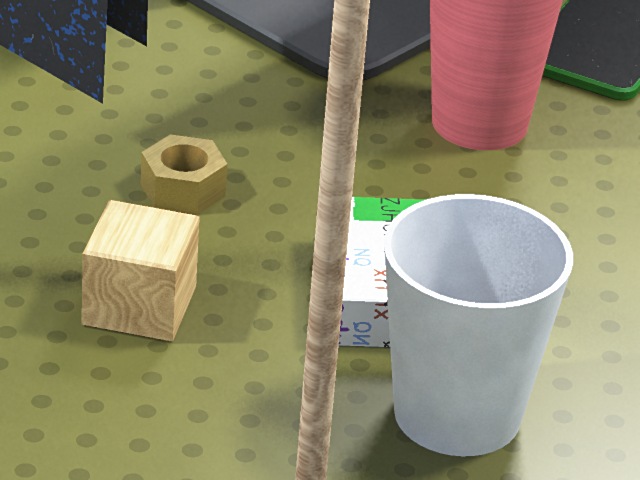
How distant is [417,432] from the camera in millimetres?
1191

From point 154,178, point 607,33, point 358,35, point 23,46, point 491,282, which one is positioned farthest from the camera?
point 607,33

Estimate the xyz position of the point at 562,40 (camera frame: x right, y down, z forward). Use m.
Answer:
(0.136, -0.112, 1.472)

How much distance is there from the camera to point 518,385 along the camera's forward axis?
117.0 cm

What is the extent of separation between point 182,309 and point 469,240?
0.15m

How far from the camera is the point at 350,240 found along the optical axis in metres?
1.27

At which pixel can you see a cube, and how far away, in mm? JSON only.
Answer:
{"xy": [140, 270], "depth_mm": 1221}

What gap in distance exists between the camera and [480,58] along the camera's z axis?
135.1cm

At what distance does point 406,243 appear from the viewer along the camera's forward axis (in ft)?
3.88

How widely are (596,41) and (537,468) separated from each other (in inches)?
14.27

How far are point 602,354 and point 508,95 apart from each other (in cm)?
17.5

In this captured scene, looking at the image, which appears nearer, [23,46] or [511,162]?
[23,46]

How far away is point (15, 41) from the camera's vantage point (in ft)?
3.16

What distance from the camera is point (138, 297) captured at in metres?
1.23

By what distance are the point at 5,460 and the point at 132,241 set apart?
0.418ft

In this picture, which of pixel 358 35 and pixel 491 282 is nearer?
pixel 358 35

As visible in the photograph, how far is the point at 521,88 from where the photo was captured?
4.494ft

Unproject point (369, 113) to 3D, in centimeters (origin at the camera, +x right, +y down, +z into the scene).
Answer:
(2.7, -6.8, 141.4)
